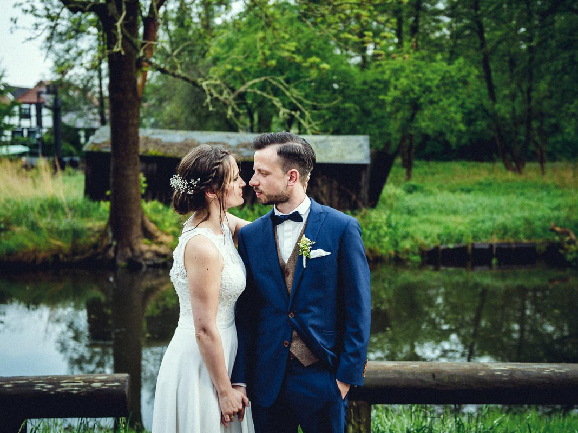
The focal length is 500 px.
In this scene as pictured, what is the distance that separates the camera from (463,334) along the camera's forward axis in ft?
23.7

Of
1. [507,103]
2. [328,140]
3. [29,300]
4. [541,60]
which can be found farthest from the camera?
[507,103]

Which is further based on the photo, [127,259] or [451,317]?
[127,259]

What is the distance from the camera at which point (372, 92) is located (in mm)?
21213

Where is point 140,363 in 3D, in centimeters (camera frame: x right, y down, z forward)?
(-178, 177, 610)

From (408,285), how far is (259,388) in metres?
7.66

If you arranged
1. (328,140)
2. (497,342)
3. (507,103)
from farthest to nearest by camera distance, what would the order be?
(507,103) → (328,140) → (497,342)

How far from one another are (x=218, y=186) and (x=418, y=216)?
12.6m

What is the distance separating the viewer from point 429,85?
20.4 meters

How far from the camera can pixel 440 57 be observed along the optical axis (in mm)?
20455

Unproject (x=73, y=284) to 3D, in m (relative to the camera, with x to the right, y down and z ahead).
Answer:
(-3.97, 1.25, 9.36)

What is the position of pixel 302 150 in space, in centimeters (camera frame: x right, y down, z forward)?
(6, -32, 242)

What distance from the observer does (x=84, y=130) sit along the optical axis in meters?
39.1

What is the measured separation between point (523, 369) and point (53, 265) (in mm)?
9730

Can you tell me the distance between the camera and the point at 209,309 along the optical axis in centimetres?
229

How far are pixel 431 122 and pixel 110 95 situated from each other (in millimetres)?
14946

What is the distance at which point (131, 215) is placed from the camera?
10248 mm

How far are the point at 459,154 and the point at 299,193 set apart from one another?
1464 inches

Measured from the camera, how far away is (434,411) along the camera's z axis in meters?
4.94

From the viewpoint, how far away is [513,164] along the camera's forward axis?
3007 cm

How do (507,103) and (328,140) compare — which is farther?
(507,103)

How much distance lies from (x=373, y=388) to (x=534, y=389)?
37.8 inches

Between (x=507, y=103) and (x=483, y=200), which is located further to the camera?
(x=507, y=103)
